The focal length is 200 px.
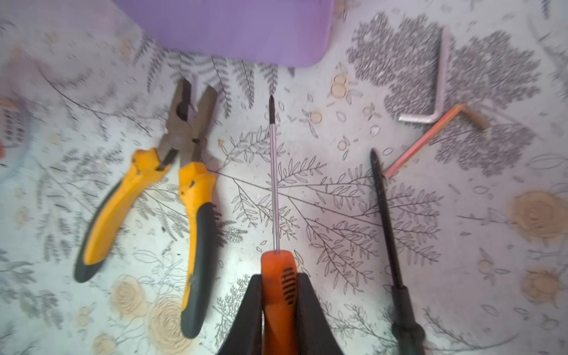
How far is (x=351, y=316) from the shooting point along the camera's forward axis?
0.428 feet

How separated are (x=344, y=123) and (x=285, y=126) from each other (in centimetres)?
4.2

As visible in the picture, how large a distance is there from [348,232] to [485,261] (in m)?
0.083

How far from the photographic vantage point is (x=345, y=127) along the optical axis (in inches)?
5.55

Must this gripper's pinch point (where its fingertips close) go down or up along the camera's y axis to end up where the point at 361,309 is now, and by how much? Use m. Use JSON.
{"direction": "down", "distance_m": 0.033}

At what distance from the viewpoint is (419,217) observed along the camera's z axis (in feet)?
0.426

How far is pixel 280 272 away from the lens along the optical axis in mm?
85

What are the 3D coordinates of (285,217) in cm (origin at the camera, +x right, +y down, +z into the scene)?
(0.4, 3.0, 14.1)

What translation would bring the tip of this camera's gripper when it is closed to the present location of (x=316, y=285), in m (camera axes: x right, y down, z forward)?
(0.025, 0.021, 0.041)

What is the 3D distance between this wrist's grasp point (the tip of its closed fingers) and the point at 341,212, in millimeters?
65

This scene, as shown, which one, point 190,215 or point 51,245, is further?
point 51,245

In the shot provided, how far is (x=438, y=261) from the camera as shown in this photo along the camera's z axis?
12.6 cm

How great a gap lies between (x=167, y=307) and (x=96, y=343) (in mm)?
65

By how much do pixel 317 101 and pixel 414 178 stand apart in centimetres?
8.2

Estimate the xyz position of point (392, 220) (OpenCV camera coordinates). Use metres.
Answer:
(0.074, 0.030, 0.132)

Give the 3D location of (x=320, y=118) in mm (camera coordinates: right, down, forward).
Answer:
(29, -37, 144)

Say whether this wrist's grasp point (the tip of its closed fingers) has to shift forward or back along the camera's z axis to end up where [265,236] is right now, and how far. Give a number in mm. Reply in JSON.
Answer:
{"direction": "forward", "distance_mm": 48}

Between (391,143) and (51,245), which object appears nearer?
(391,143)

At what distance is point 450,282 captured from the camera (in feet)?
0.408

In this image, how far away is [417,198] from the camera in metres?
0.131

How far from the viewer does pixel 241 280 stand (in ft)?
0.467

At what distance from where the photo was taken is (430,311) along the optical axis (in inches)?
4.91

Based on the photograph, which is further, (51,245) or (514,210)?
(51,245)

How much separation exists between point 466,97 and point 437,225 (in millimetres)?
82

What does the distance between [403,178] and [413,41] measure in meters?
0.091
